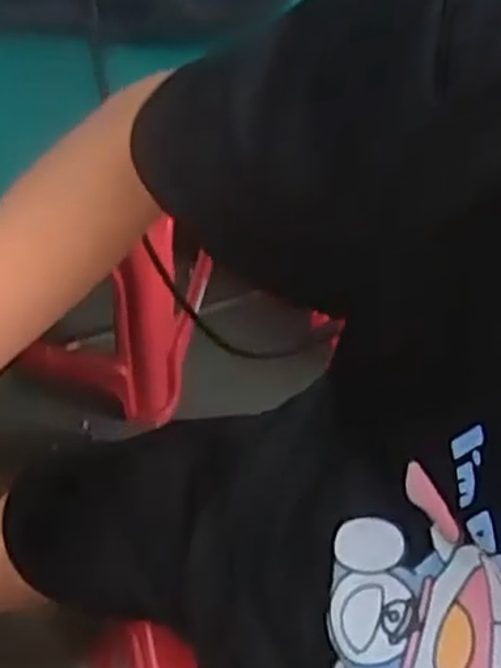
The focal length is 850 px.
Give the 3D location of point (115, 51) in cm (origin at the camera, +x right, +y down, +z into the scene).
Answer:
(-10.2, -21.3, 64.0)

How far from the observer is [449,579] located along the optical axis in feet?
1.580

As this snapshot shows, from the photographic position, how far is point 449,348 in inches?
13.31

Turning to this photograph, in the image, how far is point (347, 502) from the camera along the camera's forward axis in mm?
538

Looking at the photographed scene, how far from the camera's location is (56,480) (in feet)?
2.188

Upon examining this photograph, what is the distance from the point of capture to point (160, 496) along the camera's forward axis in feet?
2.079

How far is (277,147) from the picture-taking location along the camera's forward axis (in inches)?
14.60

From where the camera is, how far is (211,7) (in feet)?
2.088

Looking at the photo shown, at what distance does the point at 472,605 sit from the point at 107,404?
88.5 centimetres

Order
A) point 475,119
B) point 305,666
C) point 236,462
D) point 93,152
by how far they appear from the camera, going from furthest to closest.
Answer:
1. point 236,462
2. point 305,666
3. point 93,152
4. point 475,119

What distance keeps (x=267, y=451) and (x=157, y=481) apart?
3.67 inches

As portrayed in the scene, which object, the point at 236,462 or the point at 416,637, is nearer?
the point at 416,637

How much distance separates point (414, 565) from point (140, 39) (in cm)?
41.6

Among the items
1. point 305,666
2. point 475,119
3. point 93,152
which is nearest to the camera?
point 475,119

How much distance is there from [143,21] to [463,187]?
39.1 cm

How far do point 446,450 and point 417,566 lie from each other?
12.4cm

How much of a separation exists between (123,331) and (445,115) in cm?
85.3

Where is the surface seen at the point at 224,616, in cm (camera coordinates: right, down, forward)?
(-1.9, 19.8, 59.5)

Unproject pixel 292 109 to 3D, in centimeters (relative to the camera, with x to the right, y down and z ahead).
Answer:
(1.6, -9.2, 35.3)

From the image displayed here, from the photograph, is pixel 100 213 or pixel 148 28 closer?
pixel 100 213

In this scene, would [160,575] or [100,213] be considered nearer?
[100,213]

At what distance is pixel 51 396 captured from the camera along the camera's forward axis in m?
1.229

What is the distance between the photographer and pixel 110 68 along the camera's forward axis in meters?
0.660
